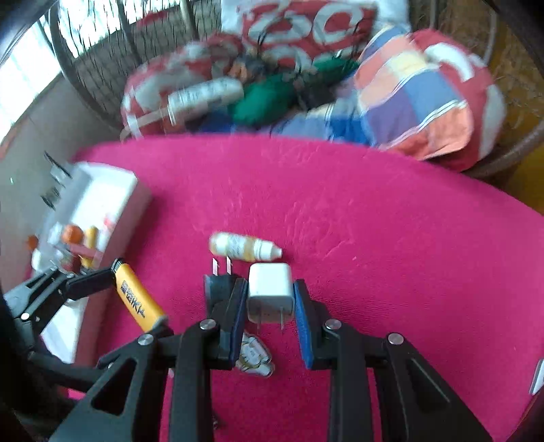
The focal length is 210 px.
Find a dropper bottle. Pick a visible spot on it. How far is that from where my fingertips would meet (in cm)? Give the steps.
Where the fingertips would meet: at (271, 287), depth ≈ 12.9 cm
Dropper bottle: at (243, 247), depth ≈ 16.6 cm
Ahead = object depth − fingertip depth = 16.6 − 12.9 = 3.7 cm
Right of the fingertips ≈ -2.2 cm
Down from the fingertips ≈ -2.3 cm
Total distance = √(ahead² + right² + down²) = √(3.7² + (-2.2)² + (-2.3)²) = 4.9 cm
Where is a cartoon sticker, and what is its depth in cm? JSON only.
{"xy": [253, 357], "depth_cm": 13.2}
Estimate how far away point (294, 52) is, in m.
0.384
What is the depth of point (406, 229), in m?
0.159
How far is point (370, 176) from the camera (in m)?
0.187
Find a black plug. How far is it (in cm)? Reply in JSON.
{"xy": [218, 289], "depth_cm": 15.1}
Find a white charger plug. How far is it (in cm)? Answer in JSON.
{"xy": [270, 292], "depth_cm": 10.2}
